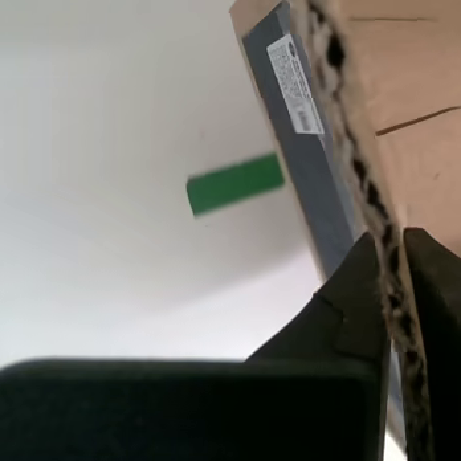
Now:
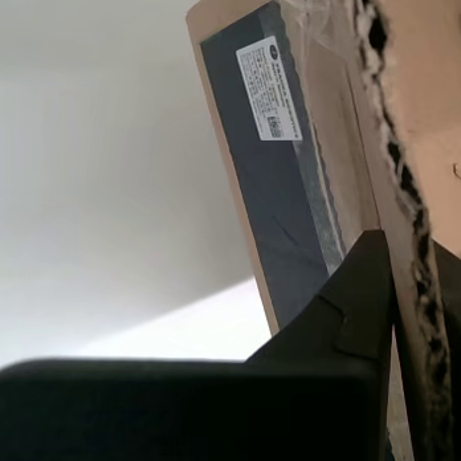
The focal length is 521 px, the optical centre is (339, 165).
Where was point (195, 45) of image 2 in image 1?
[239, 40]
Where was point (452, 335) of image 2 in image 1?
on the gripper
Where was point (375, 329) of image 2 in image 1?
on the gripper
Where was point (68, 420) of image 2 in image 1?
on the gripper
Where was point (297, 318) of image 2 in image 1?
on the gripper
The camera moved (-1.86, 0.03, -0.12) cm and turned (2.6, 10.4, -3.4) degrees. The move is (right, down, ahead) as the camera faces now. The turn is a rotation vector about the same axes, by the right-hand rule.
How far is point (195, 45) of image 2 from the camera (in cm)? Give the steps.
Same point in image 1: (239, 40)
Lens distortion: small
Without the rotation = (239, 40) rotated by (-2.6, -10.4, 3.4) degrees = (145, 50)
Parallax in x = 145 - 195 = -50 px
Pixels from centre = 145 - 339 = -194 px
Depth = (focal length * move right - pixels from centre * move ahead) / parallax = (521 * (-1.86) - (-194) * (-0.12)) / (-50) = (-969.06 - 23.28) / (-50) = -992.34 / (-50) = 19.8 cm
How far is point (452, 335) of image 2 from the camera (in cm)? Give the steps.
Same point in image 1: it moves with the camera, so can't triangulate
Depth ~ 6.7 cm
